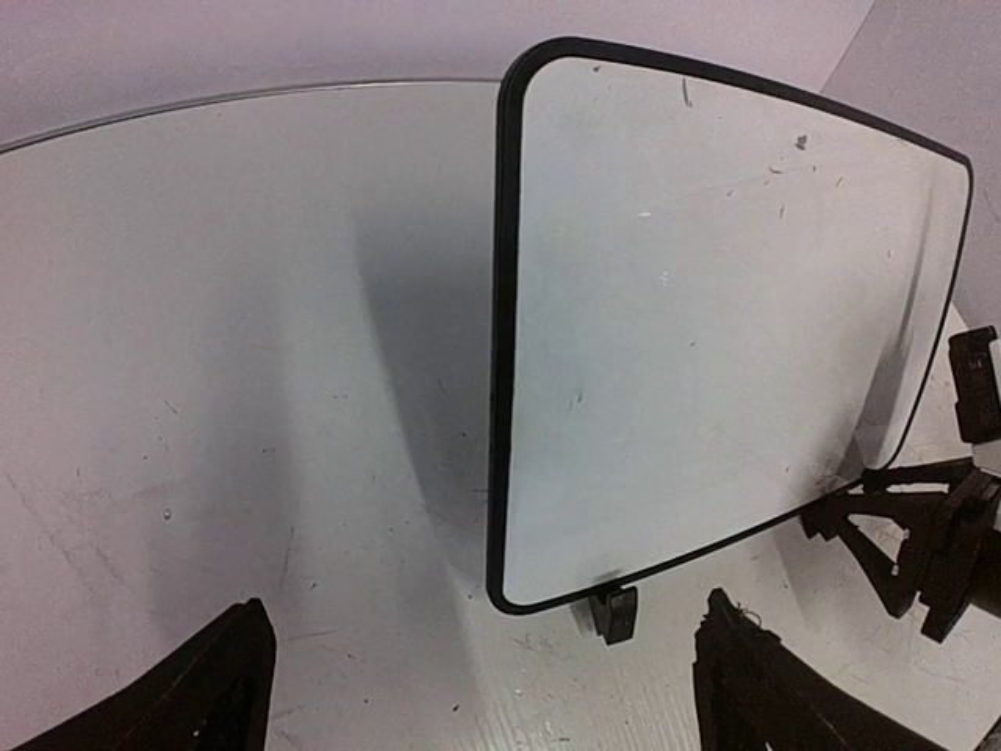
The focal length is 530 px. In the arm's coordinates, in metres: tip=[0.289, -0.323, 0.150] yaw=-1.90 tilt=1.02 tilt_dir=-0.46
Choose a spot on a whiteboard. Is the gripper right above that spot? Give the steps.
Whiteboard: at (728, 249)
Spot straight below the gripper: (416, 652)
Offset right in the image ≈ 0.080 m
Offset up in the image ≈ 0.113 m
Image right, in the arm's axes = (cos(yaw), sin(yaw)) = (cos(-1.90), sin(-1.90)) = (-0.323, -0.946)
Image up, in the arm's axes = (-sin(yaw), cos(yaw)) = (0.946, -0.323)
Move = offset right × image right + offset up × image up = 0.080 × (-0.323, -0.946) + 0.113 × (0.946, -0.323) = (0.081, -0.112) m
Goal = tip + move = (0.289, -0.323) + (0.081, -0.112) = (0.370, -0.435) m
Length of the move = √(0.081² + (-0.112)²) = 0.138 m
Lined up (within 0.02 m)? 0.138 ≥ 0.02, so no
